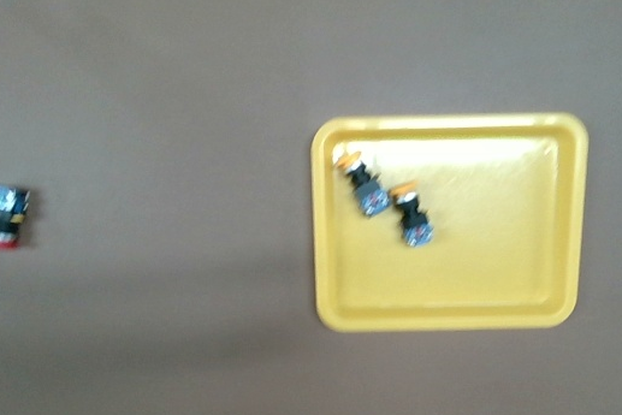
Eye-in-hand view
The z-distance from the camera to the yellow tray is 0.588 meters.
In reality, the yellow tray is 0.333 meters wide.
